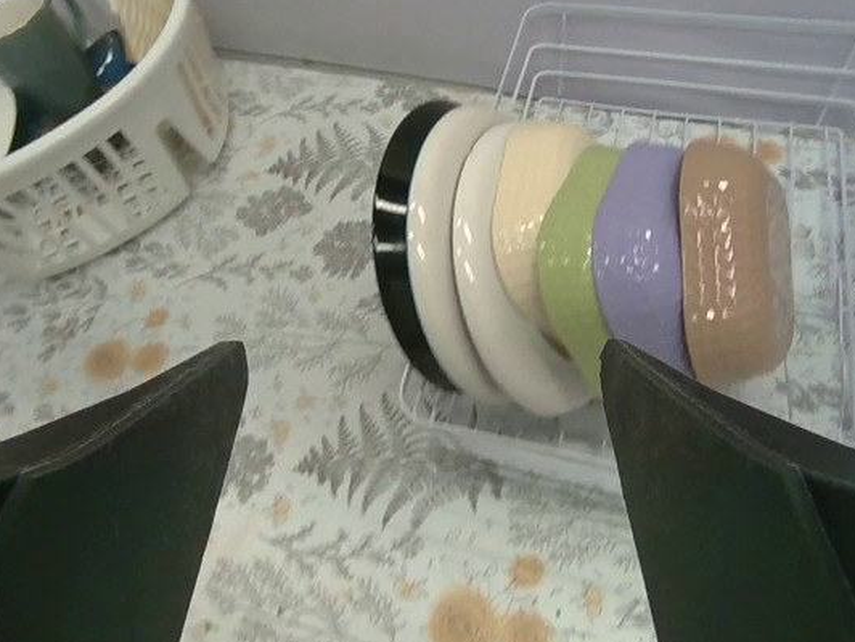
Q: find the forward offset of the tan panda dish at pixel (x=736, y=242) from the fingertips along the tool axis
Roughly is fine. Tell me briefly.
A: 14 centimetres from the fingertips.
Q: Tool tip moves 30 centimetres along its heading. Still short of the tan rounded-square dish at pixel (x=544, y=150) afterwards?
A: Nope.
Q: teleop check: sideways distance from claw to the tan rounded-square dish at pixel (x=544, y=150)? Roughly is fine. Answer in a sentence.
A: That's 7 centimetres to the right.
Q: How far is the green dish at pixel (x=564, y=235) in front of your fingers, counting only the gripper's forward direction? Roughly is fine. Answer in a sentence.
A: The green dish at pixel (x=564, y=235) is 15 centimetres ahead.
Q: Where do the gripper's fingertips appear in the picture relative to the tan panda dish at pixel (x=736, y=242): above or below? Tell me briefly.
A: The gripper's fingertips appear below the tan panda dish at pixel (x=736, y=242) in the picture.
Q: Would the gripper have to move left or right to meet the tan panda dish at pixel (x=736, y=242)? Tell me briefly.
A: Should be right.
